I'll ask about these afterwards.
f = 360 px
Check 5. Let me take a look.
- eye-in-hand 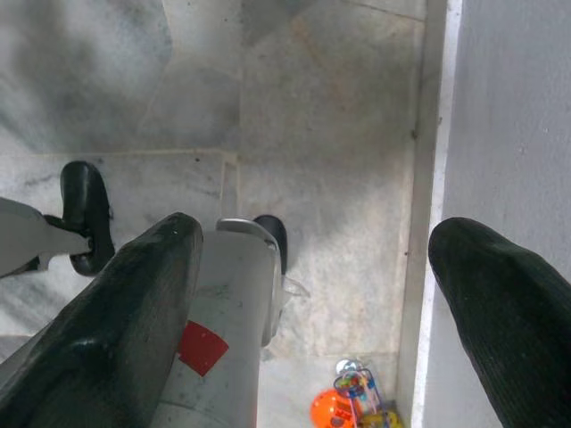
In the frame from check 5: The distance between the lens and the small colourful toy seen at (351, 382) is 64.5 centimeters.
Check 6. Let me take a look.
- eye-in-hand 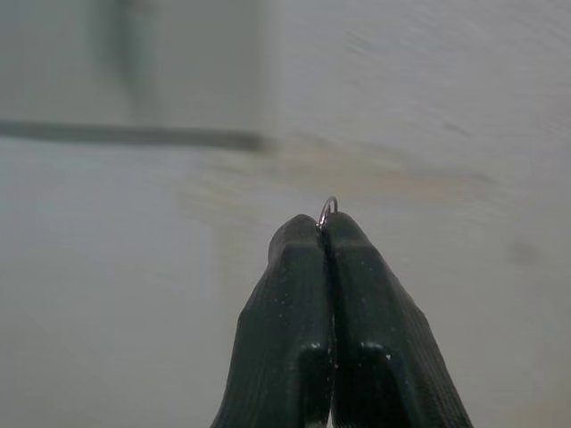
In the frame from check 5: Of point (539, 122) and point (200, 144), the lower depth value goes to point (539, 122).
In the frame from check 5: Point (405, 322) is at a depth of 61.7 centimeters.
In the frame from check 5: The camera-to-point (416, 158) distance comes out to 59.5 centimeters.
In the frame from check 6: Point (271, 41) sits 19.4 centimeters from the camera.
